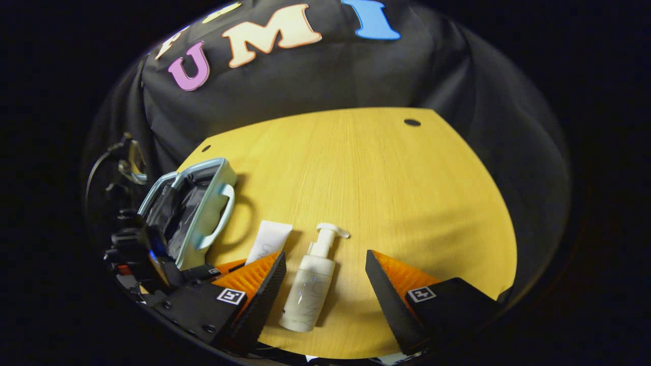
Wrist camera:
the pump bottle observed depth (inches) = 6.4
